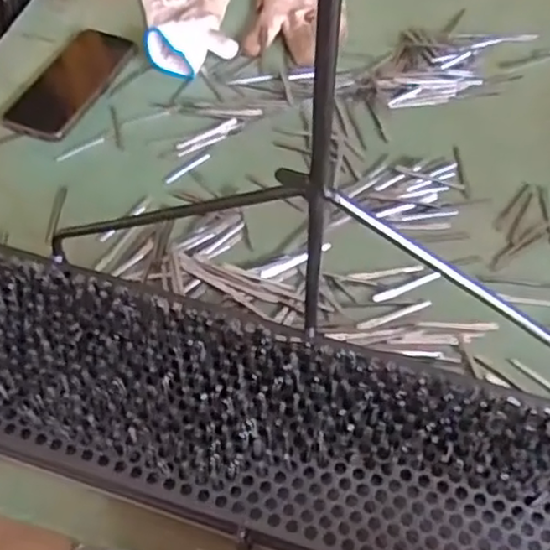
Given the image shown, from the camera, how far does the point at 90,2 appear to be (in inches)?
31.85

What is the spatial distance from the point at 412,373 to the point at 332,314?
121 millimetres

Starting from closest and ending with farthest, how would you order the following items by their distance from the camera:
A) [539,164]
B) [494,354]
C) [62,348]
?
[62,348], [494,354], [539,164]

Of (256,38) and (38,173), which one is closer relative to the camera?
(38,173)

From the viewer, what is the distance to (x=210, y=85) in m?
0.74

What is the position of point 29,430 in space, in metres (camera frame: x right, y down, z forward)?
(-0.165, 0.105, 0.451)

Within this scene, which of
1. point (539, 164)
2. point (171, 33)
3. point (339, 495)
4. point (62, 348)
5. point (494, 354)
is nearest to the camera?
point (339, 495)

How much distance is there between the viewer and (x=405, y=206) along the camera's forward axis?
0.63 metres

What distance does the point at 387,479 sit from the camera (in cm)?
43.3

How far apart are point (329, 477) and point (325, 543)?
1.59 inches

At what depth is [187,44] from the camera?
74.0 centimetres

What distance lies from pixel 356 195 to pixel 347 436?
26.9 centimetres

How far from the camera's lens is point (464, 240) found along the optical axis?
0.62 metres

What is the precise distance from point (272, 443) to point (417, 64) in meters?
0.47

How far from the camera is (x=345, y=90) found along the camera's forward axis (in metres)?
0.72

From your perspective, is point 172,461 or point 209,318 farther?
point 209,318

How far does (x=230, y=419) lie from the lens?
44.4 cm

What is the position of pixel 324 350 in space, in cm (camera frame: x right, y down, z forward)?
(3.5, 5.2, 46.8)

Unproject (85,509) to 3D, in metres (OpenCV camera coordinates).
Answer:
(-0.137, 0.169, 0.484)

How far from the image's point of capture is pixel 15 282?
50.3 cm

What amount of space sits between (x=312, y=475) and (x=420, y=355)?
0.16 metres

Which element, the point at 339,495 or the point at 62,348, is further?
the point at 62,348

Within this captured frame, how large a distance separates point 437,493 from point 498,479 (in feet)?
0.13
